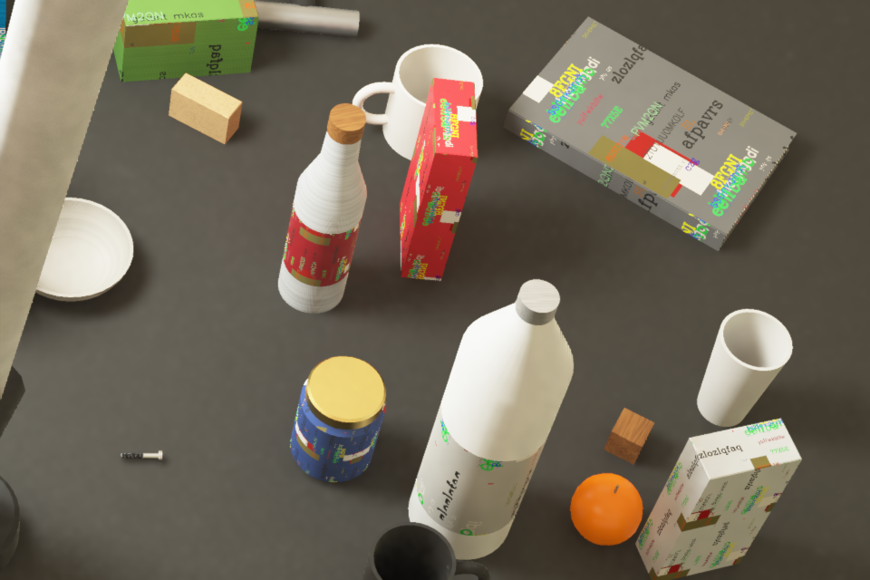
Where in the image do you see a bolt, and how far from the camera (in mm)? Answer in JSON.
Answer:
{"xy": [143, 456], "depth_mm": 1692}

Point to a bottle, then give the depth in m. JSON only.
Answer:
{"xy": [325, 217], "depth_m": 1.714}

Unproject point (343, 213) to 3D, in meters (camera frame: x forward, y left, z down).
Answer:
(1.713, 0.077, -0.065)

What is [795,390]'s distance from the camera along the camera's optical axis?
73.48 inches

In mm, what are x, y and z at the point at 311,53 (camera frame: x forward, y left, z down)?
(2011, 122, -234)

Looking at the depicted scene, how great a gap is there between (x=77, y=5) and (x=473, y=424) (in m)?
0.574

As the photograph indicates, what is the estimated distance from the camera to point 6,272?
4.223ft

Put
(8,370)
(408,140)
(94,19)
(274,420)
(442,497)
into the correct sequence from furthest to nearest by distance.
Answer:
(408,140) > (274,420) > (442,497) > (8,370) > (94,19)

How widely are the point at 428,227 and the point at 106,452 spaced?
1.139ft

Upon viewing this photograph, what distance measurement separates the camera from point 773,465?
1.601 meters

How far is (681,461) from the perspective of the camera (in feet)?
5.329

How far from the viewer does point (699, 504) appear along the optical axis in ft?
5.292

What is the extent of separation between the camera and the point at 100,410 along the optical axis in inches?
67.70

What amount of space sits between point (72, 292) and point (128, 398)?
0.387 ft

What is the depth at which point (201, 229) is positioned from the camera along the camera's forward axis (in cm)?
185.5

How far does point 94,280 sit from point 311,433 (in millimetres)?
267

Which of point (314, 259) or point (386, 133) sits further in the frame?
point (386, 133)

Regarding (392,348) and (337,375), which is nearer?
(337,375)

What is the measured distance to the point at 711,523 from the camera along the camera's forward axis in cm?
165.2
